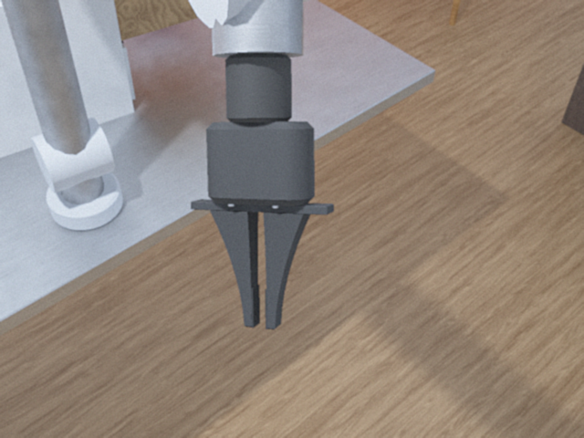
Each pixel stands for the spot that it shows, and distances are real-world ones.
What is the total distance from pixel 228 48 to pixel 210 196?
106 mm

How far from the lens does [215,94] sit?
127.9 centimetres

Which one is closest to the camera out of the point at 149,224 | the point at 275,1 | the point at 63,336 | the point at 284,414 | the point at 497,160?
the point at 275,1

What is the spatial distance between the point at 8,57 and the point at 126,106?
224mm

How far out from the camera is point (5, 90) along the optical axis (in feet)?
3.54

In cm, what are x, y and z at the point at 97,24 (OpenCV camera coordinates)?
(-30.2, -30.2, 109.2)

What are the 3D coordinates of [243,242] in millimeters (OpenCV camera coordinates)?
(-35, 17, 510)

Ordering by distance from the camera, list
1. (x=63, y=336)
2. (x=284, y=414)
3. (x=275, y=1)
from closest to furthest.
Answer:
(x=275, y=1) < (x=284, y=414) < (x=63, y=336)

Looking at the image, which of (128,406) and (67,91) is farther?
(128,406)

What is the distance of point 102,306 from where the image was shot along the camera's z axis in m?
1.91

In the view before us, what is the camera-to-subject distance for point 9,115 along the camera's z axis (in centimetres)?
111.2

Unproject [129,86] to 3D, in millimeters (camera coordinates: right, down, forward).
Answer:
(-278, -226, 1198)

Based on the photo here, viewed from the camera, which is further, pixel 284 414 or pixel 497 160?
pixel 497 160

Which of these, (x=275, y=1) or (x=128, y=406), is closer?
(x=275, y=1)

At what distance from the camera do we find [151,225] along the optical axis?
1057 millimetres

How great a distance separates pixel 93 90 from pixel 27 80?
0.28 meters

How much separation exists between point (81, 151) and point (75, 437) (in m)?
0.94

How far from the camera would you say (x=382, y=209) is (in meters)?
2.18

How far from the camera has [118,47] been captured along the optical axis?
3.736 feet

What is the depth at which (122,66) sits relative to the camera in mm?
1166

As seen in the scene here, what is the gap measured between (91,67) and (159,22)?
0.14m

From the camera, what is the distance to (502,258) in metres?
2.05

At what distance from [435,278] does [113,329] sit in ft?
2.95
